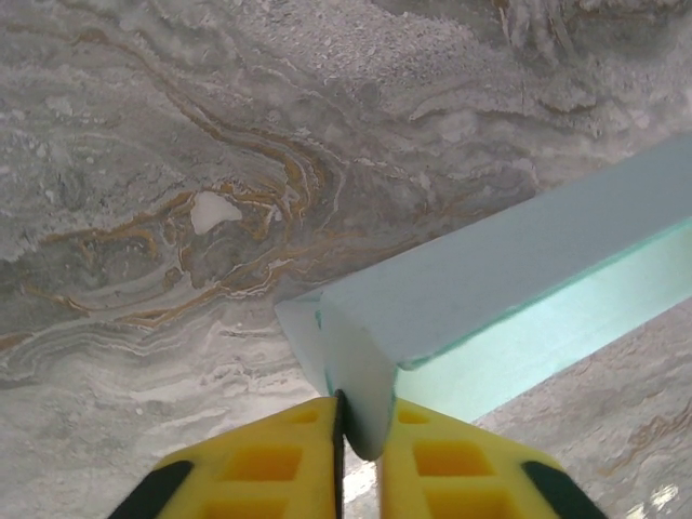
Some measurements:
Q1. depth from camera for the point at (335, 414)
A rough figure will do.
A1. 8 centimetres.

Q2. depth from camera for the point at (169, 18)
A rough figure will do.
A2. 19 centimetres.

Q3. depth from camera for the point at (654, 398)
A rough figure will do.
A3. 24 centimetres.

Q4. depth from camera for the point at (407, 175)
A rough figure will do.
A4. 21 centimetres.

